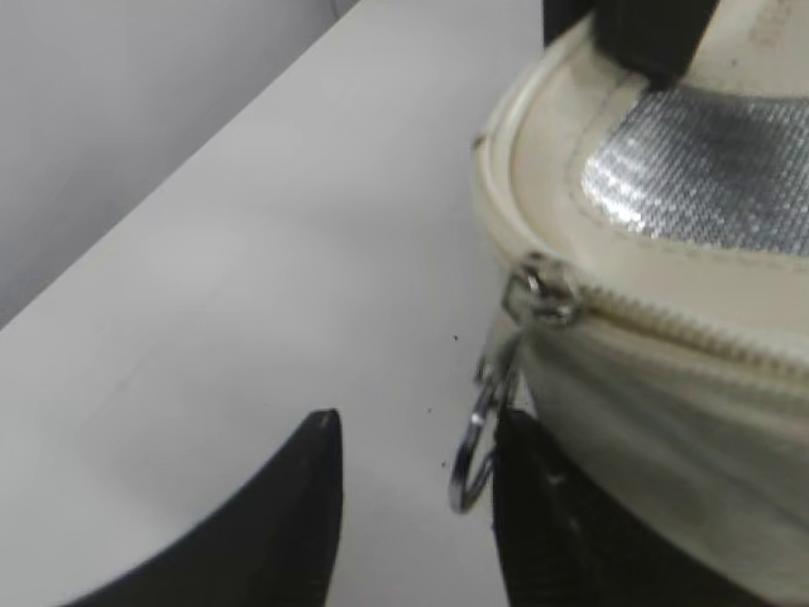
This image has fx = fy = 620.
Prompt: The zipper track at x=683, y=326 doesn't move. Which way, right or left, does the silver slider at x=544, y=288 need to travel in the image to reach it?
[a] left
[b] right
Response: [b]

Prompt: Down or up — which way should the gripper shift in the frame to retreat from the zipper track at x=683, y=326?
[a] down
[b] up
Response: [a]

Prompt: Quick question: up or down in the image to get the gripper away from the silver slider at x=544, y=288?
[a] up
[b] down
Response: [b]

